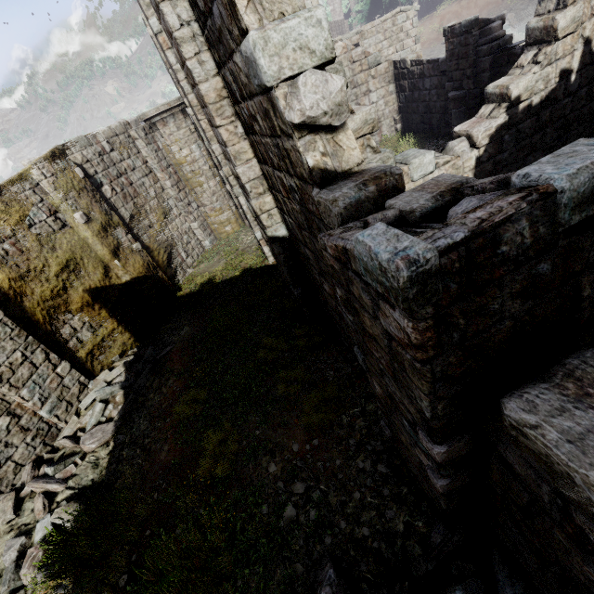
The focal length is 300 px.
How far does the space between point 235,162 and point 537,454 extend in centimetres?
565

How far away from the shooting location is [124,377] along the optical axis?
368 inches

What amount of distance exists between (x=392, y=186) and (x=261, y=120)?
2.10 m

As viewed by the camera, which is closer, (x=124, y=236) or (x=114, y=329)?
(x=114, y=329)

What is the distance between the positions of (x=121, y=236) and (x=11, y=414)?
6.17m

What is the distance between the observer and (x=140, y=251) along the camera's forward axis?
1141 cm

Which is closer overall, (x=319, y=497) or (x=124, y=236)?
(x=319, y=497)

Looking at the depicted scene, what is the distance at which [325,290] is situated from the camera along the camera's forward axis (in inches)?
226

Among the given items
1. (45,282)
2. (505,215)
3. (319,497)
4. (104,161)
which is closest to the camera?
(505,215)

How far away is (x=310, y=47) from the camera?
9.22 ft

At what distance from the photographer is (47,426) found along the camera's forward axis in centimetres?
809

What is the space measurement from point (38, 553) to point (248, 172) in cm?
822

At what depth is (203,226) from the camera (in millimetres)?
15133

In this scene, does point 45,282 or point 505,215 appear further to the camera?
point 45,282

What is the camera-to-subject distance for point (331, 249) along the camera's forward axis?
2297 mm

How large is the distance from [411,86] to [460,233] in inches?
646

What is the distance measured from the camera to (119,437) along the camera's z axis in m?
7.75

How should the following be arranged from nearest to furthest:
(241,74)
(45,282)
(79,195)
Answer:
(241,74) → (45,282) → (79,195)

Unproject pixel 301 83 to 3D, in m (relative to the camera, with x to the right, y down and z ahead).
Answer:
(0.04, -1.98, 2.75)

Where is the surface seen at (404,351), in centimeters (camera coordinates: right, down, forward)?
(68, 35, 189)

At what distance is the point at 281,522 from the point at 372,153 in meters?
7.23

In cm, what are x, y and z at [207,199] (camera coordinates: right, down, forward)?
(-439, -480, 1457)

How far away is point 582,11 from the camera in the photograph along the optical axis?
255 inches
